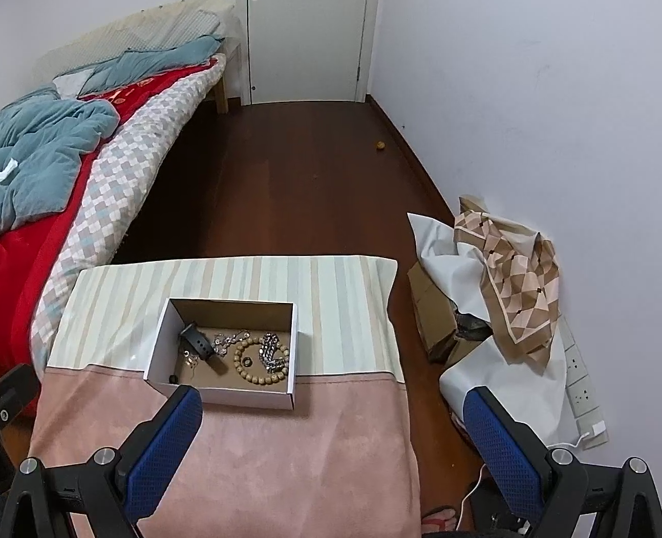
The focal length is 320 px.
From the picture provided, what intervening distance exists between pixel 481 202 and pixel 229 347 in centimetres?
94.3

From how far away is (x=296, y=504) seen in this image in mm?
293

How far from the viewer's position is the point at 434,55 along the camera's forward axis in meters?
1.135

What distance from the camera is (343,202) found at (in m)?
1.368

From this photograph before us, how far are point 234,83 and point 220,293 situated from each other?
6.906 feet

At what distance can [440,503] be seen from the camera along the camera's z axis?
620mm

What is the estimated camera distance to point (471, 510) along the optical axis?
1.959 ft

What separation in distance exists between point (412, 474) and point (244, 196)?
1281mm

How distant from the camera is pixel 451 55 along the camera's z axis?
3.308 ft

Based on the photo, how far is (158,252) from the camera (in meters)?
1.117

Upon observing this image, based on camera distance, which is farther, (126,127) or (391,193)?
(391,193)

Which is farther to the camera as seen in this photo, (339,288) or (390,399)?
(339,288)

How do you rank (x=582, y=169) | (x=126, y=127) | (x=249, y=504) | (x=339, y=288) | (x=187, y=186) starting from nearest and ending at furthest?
(x=249, y=504)
(x=339, y=288)
(x=582, y=169)
(x=126, y=127)
(x=187, y=186)

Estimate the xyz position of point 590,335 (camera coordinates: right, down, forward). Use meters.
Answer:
(0.621, 0.141, 0.554)

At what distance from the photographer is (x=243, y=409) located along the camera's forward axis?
1.206 feet

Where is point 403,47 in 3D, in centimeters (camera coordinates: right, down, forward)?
(39.9, -126.5, 143.0)

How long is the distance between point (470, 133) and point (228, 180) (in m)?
1.098

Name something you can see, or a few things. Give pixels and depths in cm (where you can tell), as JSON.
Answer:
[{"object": "silver chain bracelet", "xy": [271, 351]}, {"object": "thin silver necklace", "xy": [226, 341]}, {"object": "open white cardboard box", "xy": [158, 350], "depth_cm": 34.8}, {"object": "black watch band", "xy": [199, 341]}, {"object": "patterned scarf", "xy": [513, 277], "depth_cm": 72.1}]
